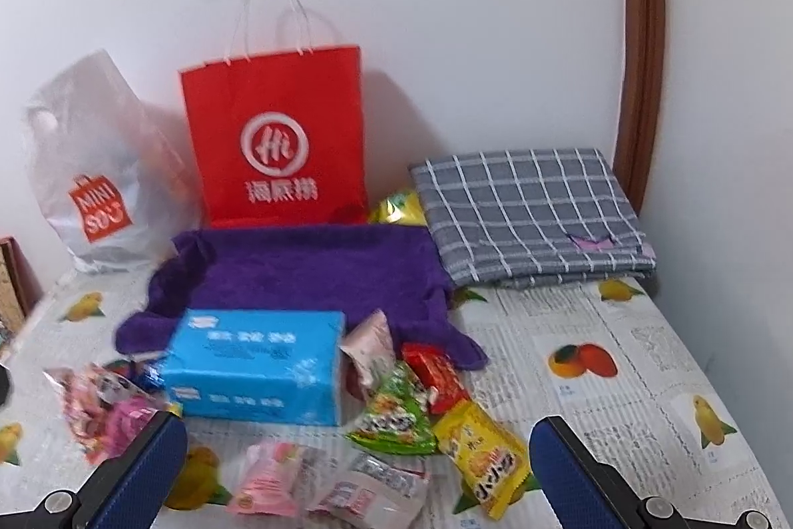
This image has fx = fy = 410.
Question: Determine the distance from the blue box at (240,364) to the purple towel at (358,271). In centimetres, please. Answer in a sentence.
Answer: I get 24 centimeters.

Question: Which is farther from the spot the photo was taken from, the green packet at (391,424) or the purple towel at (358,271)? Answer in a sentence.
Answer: The purple towel, it's more distant.

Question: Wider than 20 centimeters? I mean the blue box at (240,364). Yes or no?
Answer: no

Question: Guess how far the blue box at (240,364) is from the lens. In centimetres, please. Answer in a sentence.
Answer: I'd say 32 centimeters.

